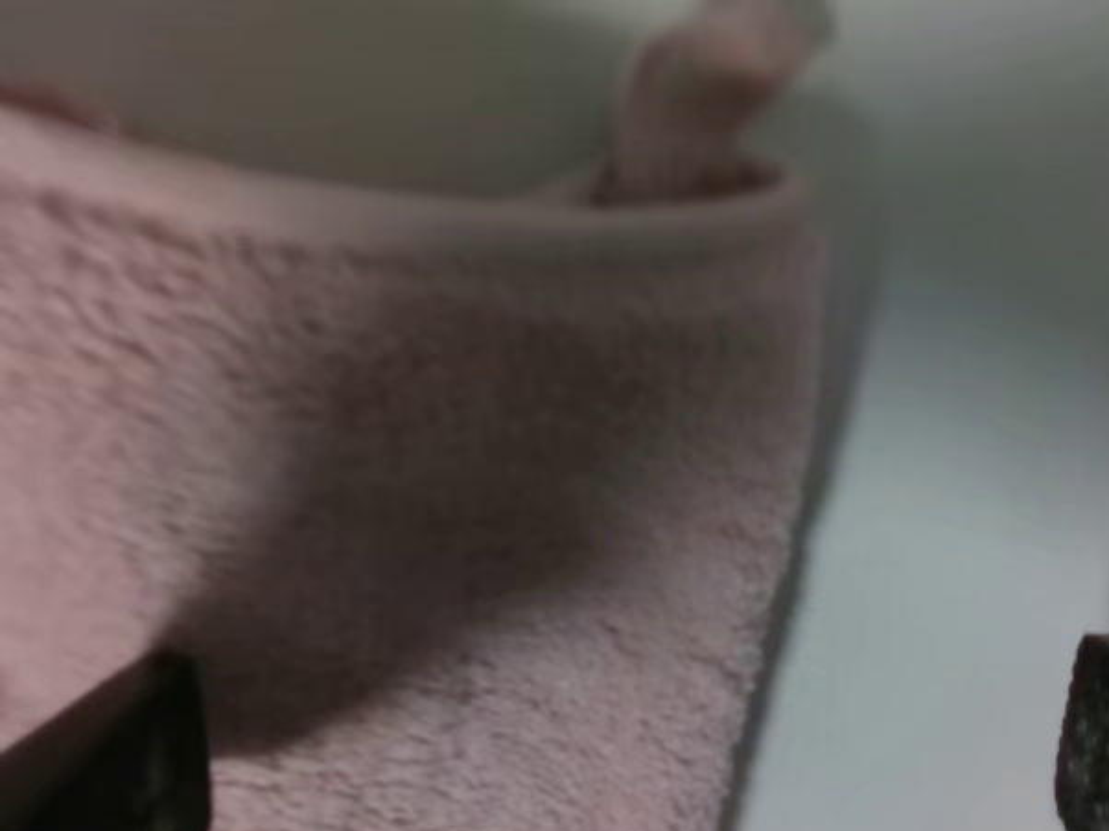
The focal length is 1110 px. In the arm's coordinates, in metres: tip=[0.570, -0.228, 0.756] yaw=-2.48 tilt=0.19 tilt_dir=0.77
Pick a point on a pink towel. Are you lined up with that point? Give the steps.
Pink towel: pixel (444, 468)
Spot straight below the gripper: (649, 650)
Gap right in the image ≈ -0.020 m
Gap up in the image ≈ 0.030 m
Image right, in the arm's axes = (cos(yaw), sin(yaw)) = (cos(-2.48), sin(-2.48)) = (-0.789, -0.614)
Image up, in the arm's axes = (-sin(yaw), cos(yaw)) = (0.614, -0.789)
Move = gap right × image right + gap up × image up = -0.020 × (-0.789, -0.614) + 0.030 × (0.614, -0.789) = (0.034, -0.011) m
Goal = tip + move = (0.570, -0.228) + (0.034, -0.011) = (0.604, -0.239) m
Distance to move = √(0.034² + (-0.011)²) = 0.036 m
Lined up (within 0.02 m)? 0.036 ≥ 0.02, so no
